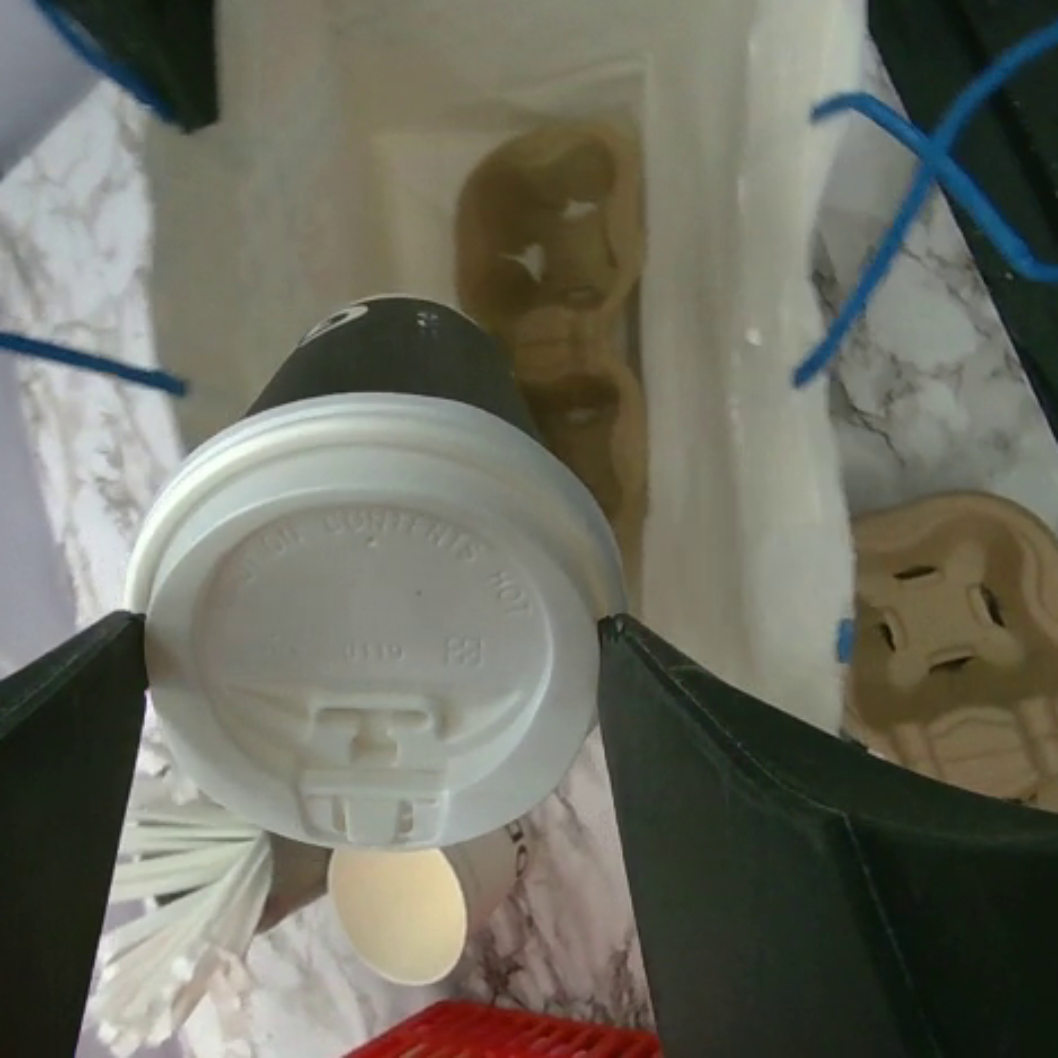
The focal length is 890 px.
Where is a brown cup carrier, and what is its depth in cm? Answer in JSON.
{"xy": [975, 657], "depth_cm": 39.6}
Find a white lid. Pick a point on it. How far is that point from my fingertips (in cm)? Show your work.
Where the fingertips would meet: pixel (374, 639), depth ≈ 14.9 cm
White lid: pixel (373, 578), depth ≈ 13.8 cm
Ahead = object depth - fingertip depth = 13.8 - 14.9 = -1.1 cm
Right of the fingertips ≈ 0.0 cm
Down from the fingertips ≈ -1.1 cm
Total distance = √(ahead² + right² + down²) = √((-1.1)² + 0.0² + (-1.1)²) = 1.6 cm
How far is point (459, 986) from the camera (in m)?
0.58
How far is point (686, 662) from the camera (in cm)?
11.8
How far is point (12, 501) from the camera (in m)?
0.78
